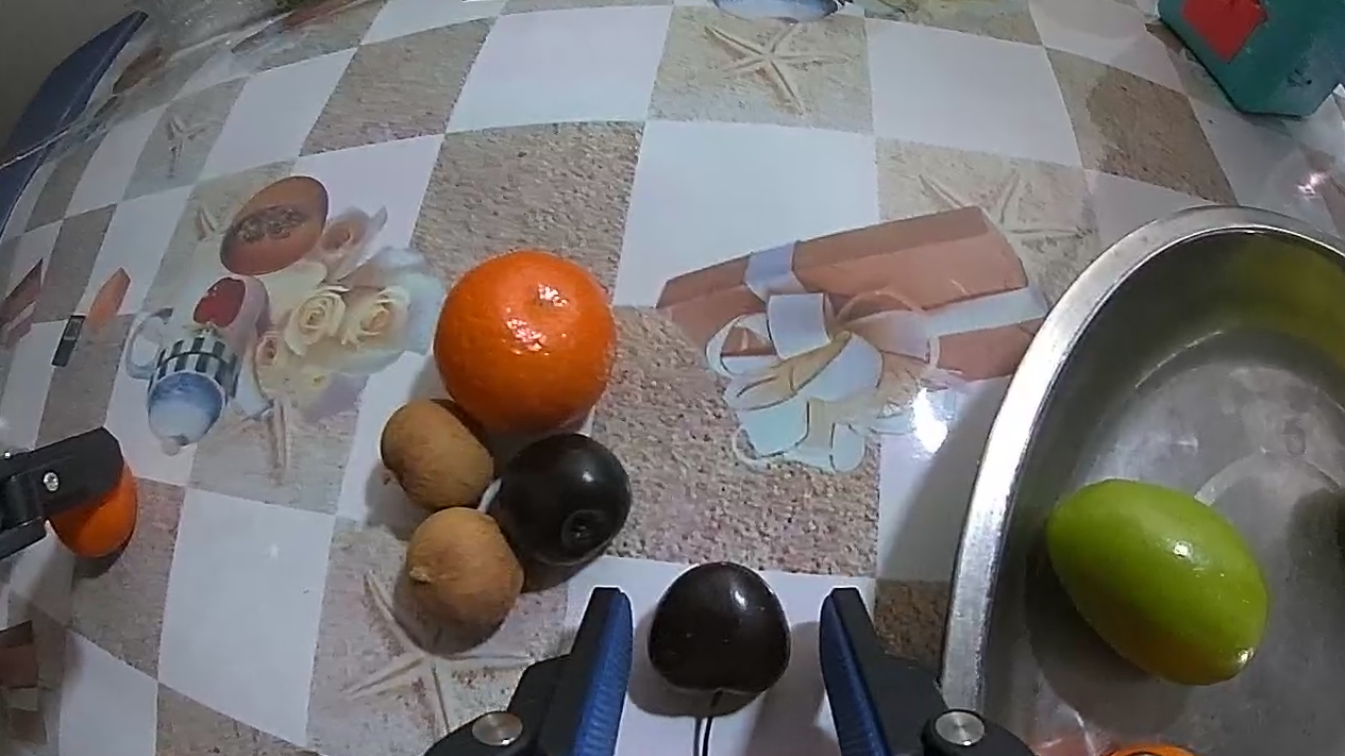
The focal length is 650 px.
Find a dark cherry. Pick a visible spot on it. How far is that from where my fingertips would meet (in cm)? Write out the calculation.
Where the fingertips would meet: at (724, 619), depth ≈ 12.9 cm
Dark cherry: at (720, 636), depth ≈ 11.6 cm
Forward = object depth - fingertip depth = 11.6 - 12.9 = -1.3 cm
Right of the fingertips ≈ -0.1 cm
Down from the fingertips ≈ 0.0 cm
Total distance = sqrt(forward^2 + right^2 + down^2) = sqrt((-1.3)^2 + (-0.1)^2 + 0.0^2) = 1.3 cm
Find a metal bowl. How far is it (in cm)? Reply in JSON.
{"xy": [1019, 390], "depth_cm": 11.4}
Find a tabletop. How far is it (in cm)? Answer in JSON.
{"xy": [754, 177], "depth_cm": 16.8}
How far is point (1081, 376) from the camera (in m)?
0.12
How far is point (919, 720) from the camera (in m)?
0.08
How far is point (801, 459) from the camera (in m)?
0.15
